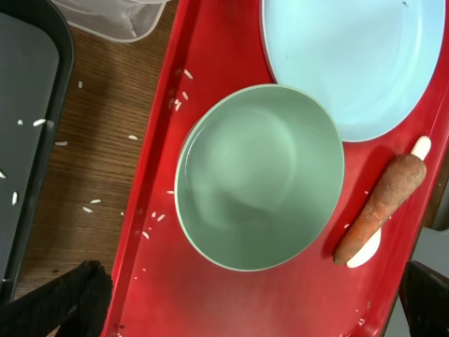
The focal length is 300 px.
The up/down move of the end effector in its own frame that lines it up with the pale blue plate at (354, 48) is 52mm up.
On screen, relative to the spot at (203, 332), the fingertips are higher.
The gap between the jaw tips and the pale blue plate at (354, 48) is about 223mm.
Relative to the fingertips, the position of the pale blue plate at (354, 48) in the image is higher.
